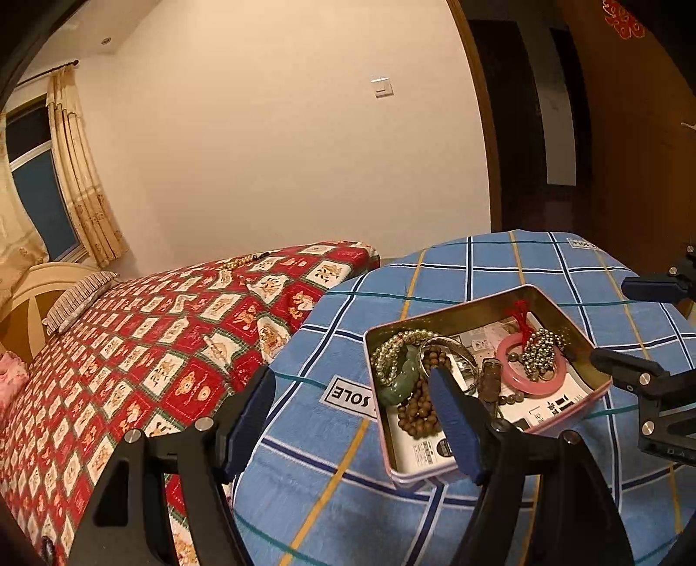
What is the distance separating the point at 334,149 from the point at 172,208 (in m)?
1.40

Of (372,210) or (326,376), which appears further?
(372,210)

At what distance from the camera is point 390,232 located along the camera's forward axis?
4.610 feet

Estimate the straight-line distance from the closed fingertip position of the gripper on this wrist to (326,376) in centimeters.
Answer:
13.9

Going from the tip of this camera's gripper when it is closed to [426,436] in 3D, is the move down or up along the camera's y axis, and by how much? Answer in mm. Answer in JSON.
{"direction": "down", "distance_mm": 77}

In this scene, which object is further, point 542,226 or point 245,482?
point 542,226

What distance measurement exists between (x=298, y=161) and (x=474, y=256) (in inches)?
48.02

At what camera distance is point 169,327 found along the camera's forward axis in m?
0.47

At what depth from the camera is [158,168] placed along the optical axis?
1471 mm

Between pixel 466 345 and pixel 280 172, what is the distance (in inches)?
55.82

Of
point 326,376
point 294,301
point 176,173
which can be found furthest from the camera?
point 176,173

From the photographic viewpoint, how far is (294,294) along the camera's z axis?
0.44 metres

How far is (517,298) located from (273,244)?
1583mm

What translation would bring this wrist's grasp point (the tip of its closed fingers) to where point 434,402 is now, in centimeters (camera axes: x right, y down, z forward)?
(3.6, 0.9, -2.6)

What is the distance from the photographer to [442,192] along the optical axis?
1200 millimetres

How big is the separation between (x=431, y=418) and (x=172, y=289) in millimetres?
768

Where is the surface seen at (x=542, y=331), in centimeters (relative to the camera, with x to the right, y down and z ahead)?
(18.4, 3.0, 20.8)

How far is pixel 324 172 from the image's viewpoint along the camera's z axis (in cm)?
128.6

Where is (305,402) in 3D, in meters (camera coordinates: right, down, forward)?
(-0.043, 0.096, 0.234)

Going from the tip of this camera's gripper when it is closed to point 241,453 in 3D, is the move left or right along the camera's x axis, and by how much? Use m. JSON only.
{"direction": "left", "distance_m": 0.035}

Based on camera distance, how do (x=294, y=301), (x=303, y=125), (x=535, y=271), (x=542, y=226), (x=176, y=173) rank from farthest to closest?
(x=542, y=226) → (x=176, y=173) → (x=303, y=125) → (x=294, y=301) → (x=535, y=271)

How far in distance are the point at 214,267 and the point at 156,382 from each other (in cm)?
47.4

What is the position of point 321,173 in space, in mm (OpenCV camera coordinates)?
(-156, -666, 1296)

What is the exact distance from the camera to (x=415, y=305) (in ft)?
1.07

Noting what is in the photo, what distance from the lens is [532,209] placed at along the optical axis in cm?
225.8

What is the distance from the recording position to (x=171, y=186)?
1.55 meters

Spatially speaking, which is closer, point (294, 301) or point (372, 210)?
point (294, 301)
